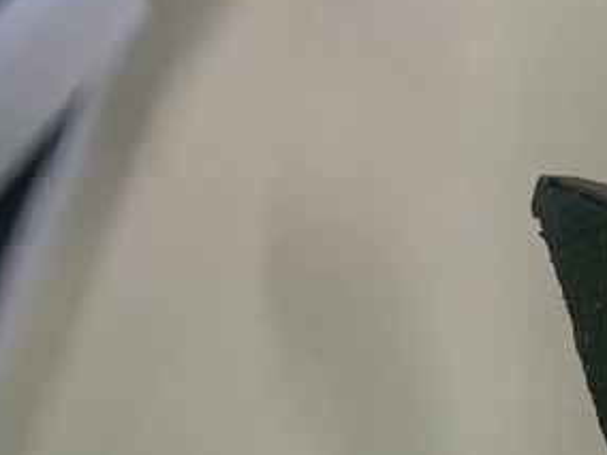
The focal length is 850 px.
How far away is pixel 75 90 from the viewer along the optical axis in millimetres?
172

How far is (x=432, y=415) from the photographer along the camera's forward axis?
17.0cm

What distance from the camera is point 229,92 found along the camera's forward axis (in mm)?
185

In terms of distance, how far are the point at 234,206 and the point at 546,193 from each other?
0.084 m

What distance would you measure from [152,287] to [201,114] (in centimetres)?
3.9

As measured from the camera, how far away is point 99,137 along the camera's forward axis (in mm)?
178

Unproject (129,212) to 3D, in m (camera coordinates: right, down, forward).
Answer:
(-0.037, -0.003, 0.176)

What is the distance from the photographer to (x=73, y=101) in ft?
0.568

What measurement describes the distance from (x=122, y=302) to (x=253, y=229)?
0.102ft

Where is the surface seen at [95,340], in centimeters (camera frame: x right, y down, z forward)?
(-4.2, 2.3, 16.8)

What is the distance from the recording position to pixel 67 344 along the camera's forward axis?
167 millimetres

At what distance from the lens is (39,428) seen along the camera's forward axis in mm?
162

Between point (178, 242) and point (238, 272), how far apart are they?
14 mm

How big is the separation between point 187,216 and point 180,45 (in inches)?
1.56

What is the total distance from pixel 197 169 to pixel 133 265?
0.97 inches

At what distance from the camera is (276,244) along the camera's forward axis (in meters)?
0.178

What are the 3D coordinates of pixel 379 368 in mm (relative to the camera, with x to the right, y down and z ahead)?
(14, 27, 173)

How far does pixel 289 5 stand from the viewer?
192mm
